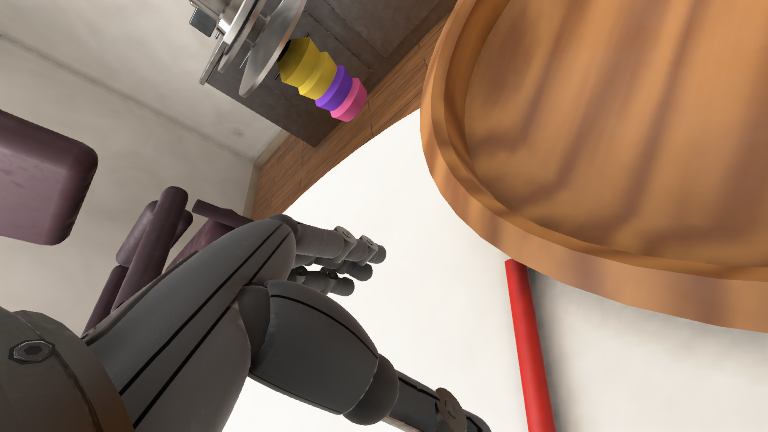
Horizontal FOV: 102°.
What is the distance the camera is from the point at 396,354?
0.993ft

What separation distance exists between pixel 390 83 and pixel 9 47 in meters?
2.842

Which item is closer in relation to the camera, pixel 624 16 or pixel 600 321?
pixel 600 321

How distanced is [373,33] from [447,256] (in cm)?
199.2

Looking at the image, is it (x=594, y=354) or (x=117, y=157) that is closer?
(x=594, y=354)

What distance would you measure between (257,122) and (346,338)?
343.3 centimetres

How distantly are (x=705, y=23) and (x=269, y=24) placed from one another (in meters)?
0.694

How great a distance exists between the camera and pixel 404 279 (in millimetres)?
332

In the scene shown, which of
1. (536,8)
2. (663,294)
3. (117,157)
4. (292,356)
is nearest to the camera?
(292,356)

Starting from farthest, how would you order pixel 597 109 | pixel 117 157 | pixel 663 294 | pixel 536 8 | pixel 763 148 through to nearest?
pixel 117 157 > pixel 536 8 > pixel 597 109 > pixel 763 148 > pixel 663 294

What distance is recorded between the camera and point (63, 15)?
2.279 meters

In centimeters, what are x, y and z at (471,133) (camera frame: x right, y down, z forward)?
(7.7, -7.2, 27.6)

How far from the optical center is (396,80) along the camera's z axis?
2036 mm

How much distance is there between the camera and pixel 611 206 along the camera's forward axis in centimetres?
19.9

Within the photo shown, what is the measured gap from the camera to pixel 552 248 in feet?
0.488

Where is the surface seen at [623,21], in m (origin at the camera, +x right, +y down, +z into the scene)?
(0.185, -0.150, 0.244)

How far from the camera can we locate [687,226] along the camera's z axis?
16.8 cm

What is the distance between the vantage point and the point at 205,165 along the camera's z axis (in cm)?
303.8

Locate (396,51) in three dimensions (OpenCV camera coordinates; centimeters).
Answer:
(8.1, -106.3, 204.0)

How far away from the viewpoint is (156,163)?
2697 millimetres

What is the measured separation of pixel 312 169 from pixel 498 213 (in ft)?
7.861

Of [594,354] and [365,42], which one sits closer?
[594,354]

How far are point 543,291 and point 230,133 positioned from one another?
3.497m
